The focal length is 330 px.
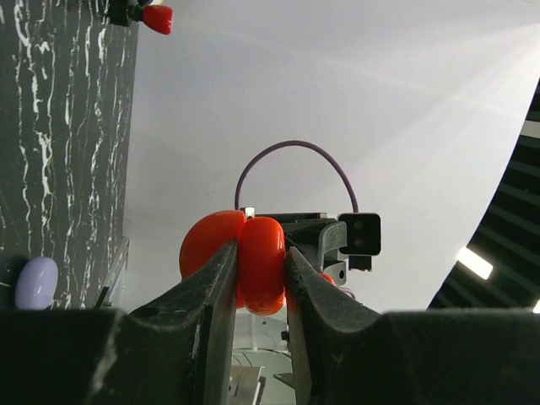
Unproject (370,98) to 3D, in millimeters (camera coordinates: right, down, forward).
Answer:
(244, -243, 751)

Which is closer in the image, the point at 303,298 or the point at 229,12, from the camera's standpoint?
the point at 303,298

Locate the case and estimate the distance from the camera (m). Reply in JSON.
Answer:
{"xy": [253, 262], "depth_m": 0.133}

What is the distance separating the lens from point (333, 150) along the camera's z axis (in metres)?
0.79

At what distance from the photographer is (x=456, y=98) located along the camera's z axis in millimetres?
784

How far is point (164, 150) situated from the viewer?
2.392ft

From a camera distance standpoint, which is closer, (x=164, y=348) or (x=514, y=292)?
(x=164, y=348)

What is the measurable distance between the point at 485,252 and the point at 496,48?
170.8 cm

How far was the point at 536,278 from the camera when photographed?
1758mm

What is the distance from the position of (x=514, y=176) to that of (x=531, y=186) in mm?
130

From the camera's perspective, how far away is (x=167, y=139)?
0.72 m

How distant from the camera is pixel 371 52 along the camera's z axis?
0.72 metres

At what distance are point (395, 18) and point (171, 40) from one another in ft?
1.55

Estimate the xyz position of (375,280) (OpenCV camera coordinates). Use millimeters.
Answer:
(326, 220, 959)

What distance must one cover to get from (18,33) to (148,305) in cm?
25.0

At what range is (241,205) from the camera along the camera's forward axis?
2.647 feet

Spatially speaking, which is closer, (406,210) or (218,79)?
(218,79)

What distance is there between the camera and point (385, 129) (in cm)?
78.5
